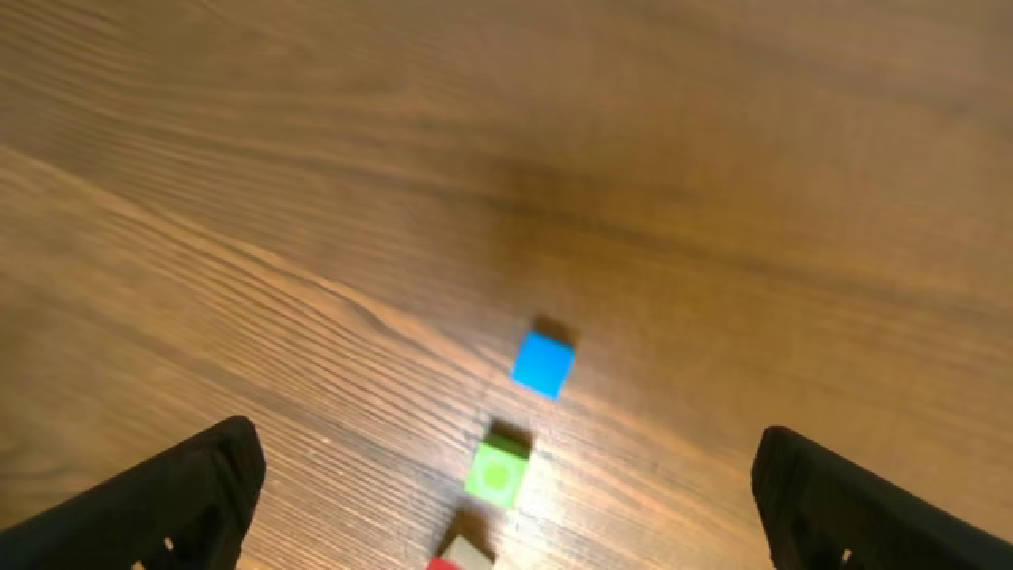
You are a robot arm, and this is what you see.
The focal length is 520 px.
Prompt: Is the blue cube at x=543, y=363's width under 60 mm?
Response: Yes.

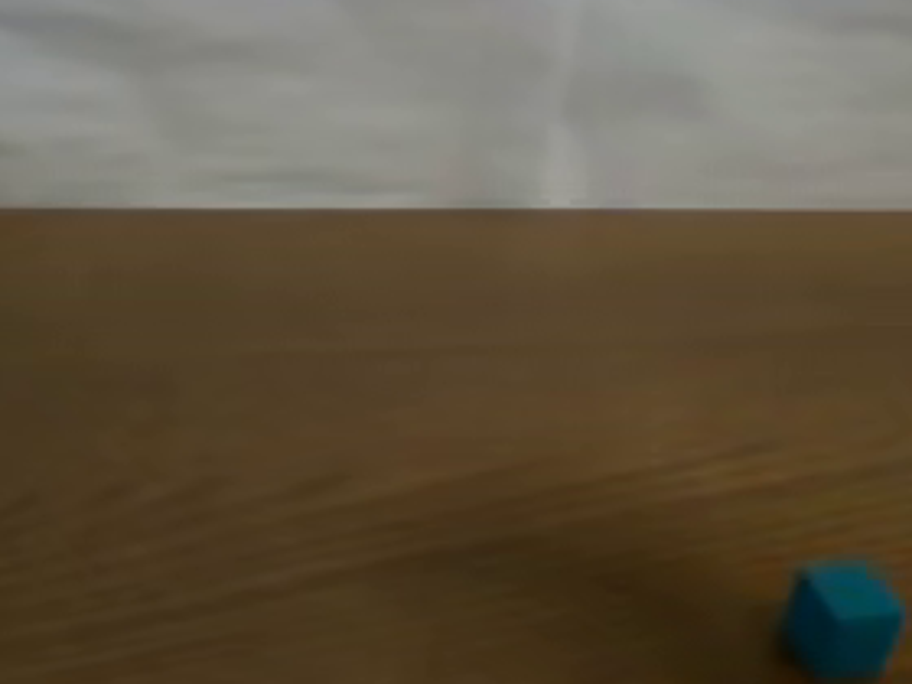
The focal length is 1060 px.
Prompt: Is the single blue cube at x=841, y=620's width under 20 mm?
Response: No.

